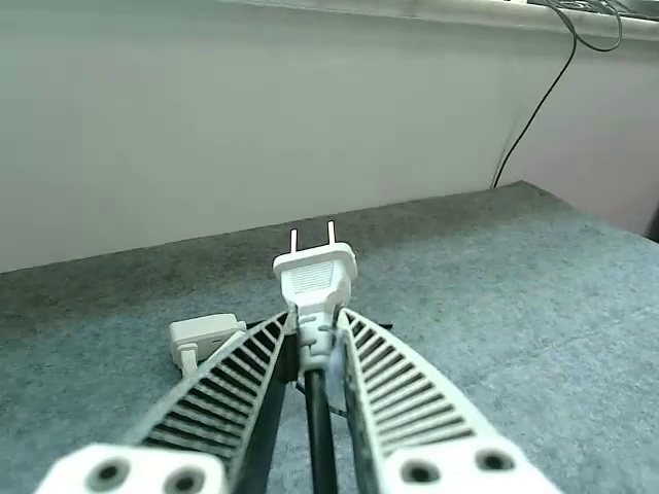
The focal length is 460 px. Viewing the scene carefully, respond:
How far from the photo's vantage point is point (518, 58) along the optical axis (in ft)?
2.154

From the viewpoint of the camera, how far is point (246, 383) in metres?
0.100

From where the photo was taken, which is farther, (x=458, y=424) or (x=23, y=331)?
(x=23, y=331)

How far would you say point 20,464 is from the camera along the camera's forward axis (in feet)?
0.856

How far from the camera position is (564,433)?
0.308 metres

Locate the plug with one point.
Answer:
[315,277]

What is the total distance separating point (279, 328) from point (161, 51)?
0.381 meters

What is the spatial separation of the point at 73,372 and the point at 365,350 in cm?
29.4

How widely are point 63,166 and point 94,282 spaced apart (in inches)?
4.27

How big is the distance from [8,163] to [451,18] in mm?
481

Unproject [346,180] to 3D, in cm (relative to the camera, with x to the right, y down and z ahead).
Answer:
(2.2, -8.7, 60.0)

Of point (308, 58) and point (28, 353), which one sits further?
point (308, 58)

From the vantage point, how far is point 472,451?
7.5 centimetres

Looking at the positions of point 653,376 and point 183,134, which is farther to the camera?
point 183,134

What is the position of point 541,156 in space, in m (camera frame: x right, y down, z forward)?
(0.358, -0.154, 0.790)

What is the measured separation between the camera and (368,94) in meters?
0.556

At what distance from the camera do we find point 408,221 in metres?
0.616

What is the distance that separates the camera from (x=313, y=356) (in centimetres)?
13.0
